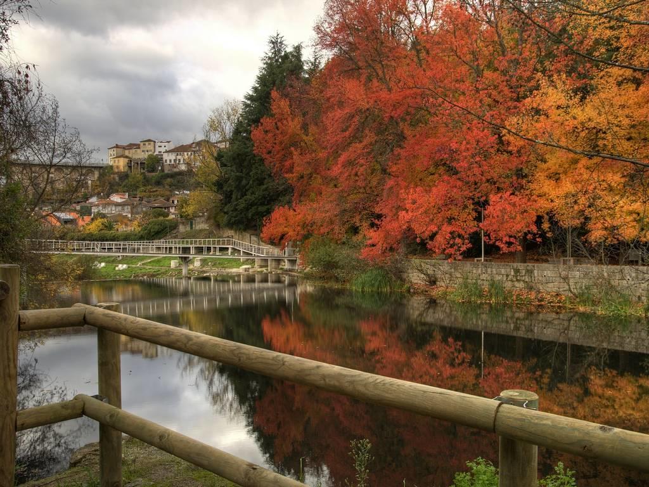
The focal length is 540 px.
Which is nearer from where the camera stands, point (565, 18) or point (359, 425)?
point (565, 18)

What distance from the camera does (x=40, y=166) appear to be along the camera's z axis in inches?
410

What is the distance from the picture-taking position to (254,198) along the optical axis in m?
36.1

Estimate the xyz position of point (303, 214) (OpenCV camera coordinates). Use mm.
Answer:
(-1048, -1423, 26594)

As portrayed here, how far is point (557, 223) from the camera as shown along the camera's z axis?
19500mm

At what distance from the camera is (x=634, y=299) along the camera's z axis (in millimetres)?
14320

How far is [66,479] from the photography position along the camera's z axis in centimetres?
391

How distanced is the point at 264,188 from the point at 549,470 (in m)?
31.6

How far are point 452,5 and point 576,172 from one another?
7.42 m

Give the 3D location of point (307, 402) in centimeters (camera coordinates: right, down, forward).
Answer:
(-26, 245, 830)

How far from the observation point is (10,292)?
104 inches

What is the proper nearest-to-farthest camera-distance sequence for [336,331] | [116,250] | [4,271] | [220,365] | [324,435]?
[4,271], [324,435], [220,365], [336,331], [116,250]

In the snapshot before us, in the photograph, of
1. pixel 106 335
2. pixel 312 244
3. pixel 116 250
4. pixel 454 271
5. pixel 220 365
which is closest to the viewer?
pixel 106 335

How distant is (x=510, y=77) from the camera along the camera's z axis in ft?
55.6

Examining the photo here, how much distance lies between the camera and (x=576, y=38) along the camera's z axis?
24.3 ft

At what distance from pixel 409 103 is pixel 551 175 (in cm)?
545

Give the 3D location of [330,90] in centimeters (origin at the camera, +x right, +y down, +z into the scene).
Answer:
(24, -601, 2125)

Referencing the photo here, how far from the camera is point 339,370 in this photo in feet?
6.83

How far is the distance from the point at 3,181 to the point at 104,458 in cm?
674

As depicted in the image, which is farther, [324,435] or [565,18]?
[324,435]

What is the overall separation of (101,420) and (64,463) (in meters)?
3.73

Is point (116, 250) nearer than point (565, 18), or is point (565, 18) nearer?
point (565, 18)

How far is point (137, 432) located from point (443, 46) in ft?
59.6
